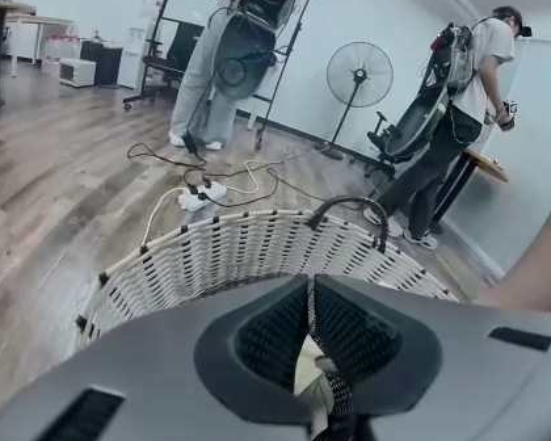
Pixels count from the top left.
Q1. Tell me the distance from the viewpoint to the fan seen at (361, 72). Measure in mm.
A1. 1782

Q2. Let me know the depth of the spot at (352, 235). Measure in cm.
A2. 29.8

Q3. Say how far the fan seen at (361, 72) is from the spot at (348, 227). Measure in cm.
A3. 245.9

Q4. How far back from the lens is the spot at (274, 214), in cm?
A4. 27.3

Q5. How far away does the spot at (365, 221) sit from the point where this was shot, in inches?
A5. 49.3

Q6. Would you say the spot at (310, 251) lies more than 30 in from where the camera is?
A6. No

